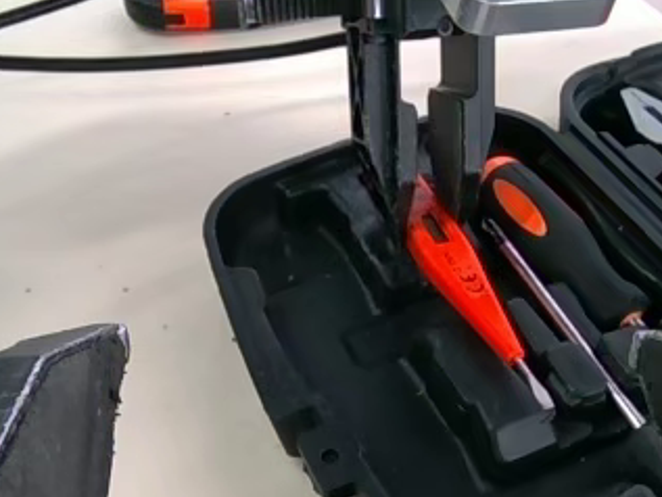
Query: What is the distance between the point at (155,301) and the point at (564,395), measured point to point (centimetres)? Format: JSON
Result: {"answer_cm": 14.7}
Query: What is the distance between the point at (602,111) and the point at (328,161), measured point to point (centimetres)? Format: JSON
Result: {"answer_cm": 11.7}
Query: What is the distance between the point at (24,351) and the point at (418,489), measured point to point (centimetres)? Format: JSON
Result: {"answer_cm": 17.2}
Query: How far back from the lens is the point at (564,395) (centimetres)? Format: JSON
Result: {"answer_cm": 23.8}
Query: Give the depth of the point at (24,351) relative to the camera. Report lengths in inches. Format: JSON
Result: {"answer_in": 3.1}
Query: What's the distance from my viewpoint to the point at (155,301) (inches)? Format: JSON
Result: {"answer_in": 11.8}
